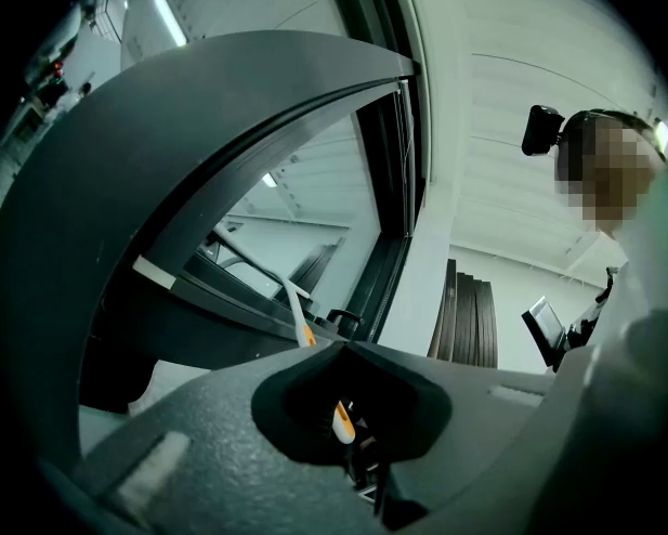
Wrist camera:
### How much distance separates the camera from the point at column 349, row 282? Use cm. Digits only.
91.3

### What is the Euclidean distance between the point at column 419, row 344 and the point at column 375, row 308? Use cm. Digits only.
27.6

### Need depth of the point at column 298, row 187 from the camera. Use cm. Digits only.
251.1

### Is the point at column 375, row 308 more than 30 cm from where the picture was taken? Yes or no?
yes

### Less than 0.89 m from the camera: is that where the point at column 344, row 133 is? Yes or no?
no

